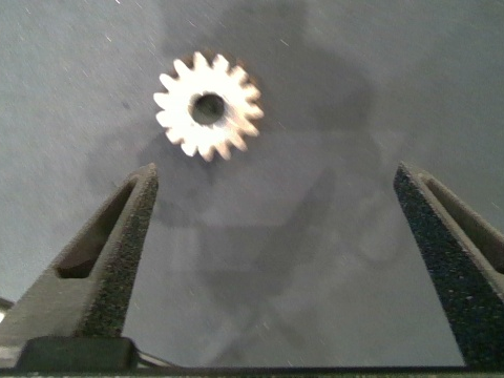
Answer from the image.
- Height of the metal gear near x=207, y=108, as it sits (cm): 2.4
